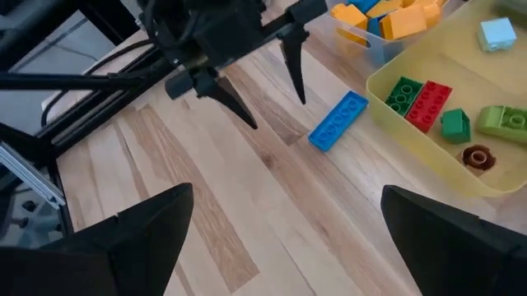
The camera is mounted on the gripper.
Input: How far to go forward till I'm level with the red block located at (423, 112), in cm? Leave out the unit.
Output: 24.1
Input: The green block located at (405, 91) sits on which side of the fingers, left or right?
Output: right
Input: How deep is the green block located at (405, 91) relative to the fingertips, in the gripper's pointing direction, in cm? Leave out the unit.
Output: 27.4
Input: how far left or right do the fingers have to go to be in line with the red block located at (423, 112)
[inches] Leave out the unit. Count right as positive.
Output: 7.6
